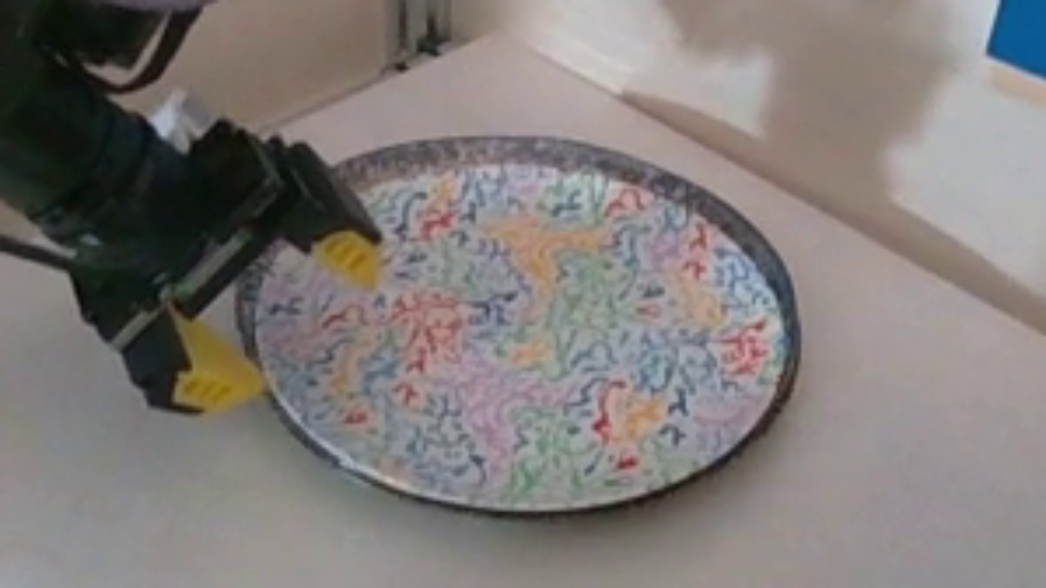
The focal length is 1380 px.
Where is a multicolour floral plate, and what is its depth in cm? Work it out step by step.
Pixel: (575, 334)
Endpoints: (243, 325), (795, 325)
Apparent size = 795 - 243 = 552 px
Physical size ≈ 26.3 cm
Depth = focal length * physical size / apparent size = 1380 * 26.3 / 552 = 65.8 cm
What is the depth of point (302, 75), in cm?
95.1
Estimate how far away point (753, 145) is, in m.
0.805
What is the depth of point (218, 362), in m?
0.591
